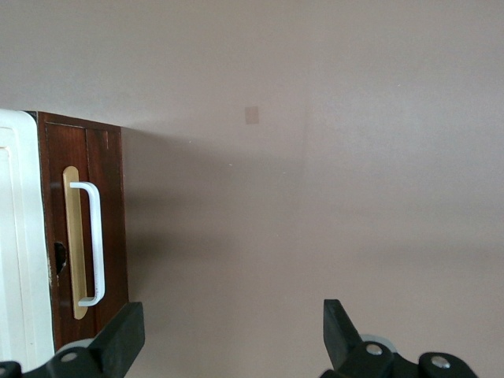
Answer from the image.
* **fingertip approach distance the tan wood strip at <69, 236>:** 0.23 meters
* **range to the white bar handle at <94, 244> from gripper tips:** 0.32 meters
* **the tan wood strip at <69, 236> L/R of the jaws:** Left
